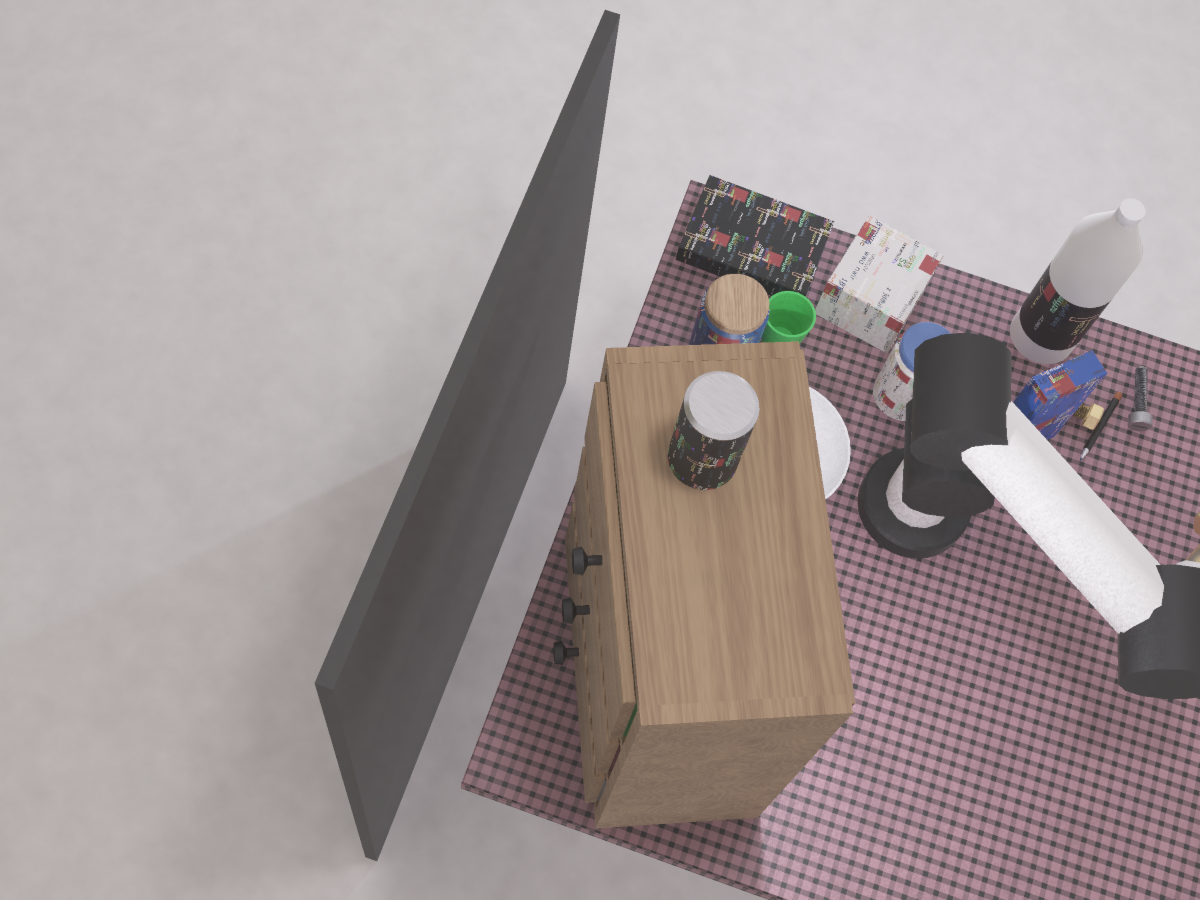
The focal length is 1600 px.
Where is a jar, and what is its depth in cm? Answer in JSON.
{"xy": [731, 312], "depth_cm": 193.4}
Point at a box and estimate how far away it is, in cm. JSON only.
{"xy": [878, 283], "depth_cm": 204.9}
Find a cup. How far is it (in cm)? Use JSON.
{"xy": [788, 318], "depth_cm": 208.4}
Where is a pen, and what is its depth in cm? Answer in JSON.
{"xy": [1101, 424], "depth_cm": 207.9}
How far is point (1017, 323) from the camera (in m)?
2.106
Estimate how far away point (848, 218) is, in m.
3.080
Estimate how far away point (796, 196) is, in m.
3.090
